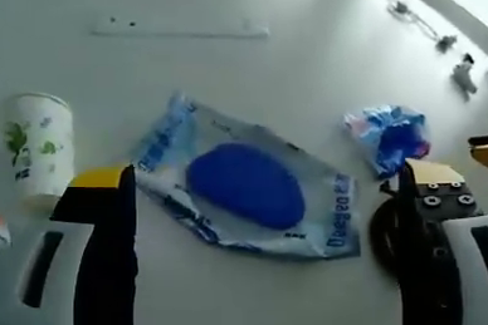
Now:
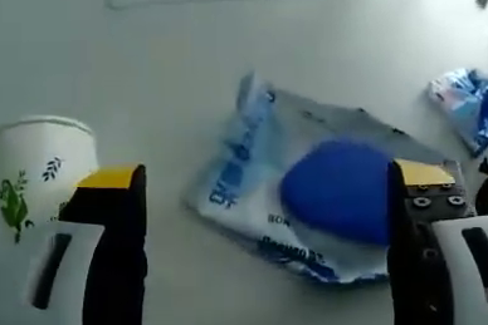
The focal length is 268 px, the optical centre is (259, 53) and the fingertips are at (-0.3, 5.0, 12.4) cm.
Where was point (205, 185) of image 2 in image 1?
[136, 155]
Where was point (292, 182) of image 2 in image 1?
[196, 166]
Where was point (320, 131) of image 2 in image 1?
[224, 135]
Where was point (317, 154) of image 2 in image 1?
[220, 151]
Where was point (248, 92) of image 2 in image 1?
[174, 102]
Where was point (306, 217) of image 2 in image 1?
[201, 190]
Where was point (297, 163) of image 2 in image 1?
[203, 155]
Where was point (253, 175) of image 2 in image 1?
[170, 155]
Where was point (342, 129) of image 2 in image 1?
[243, 138]
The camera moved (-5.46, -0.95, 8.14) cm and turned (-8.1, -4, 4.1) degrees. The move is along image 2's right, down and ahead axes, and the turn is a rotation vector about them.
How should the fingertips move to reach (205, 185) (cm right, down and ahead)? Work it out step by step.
In image 1: (136, 155)
Lens distortion: too large to triangulate
Depth ~ 13.4 cm
Right of the camera ~ -3.0 cm
Down from the camera ~ 7.3 cm
From the fingertips = (right, down, depth) - fingertips = (-3.0, 7.3, 13.4) - (-0.3, 5.0, 12.4) = (-2.7, 2.3, 1.0) cm
Between the fingers? no
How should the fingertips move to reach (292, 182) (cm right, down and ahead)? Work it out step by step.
In image 1: (196, 166)
Lens distortion: too large to triangulate
Depth ~ 15.1 cm
Right of the camera ~ 2.0 cm
Down from the camera ~ 8.0 cm
From the fingertips = (right, down, depth) - fingertips = (2.0, 8.0, 15.1) - (-0.3, 5.0, 12.4) = (2.3, 3.0, 2.7) cm
Between the fingers? no
